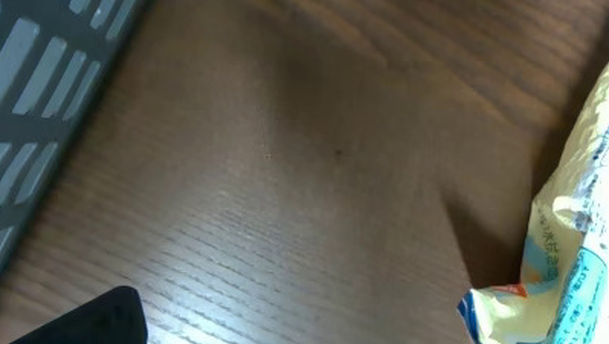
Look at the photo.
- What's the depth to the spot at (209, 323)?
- Roughly 26.4 cm from the viewpoint.
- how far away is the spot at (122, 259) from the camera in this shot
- The camera is 26.3 cm from the spot at (122, 259).
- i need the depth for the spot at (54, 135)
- Close to 20.8 cm.
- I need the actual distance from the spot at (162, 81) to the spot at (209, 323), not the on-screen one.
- My estimate is 12.5 cm.
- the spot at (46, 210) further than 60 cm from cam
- No.
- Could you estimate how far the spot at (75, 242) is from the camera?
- Approximately 26.2 cm.
